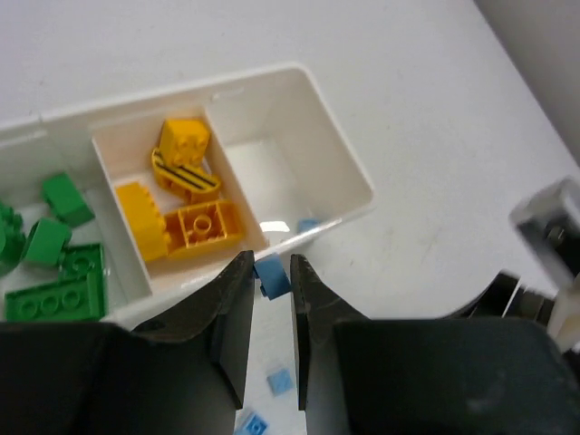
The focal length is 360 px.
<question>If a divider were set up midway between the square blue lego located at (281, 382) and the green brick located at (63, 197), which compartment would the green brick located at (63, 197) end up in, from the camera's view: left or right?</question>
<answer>Left.</answer>
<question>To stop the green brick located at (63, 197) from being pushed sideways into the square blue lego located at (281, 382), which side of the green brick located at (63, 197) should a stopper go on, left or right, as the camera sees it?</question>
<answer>Right.</answer>
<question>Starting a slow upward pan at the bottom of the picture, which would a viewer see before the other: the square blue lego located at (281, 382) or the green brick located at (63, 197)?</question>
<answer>The square blue lego.</answer>
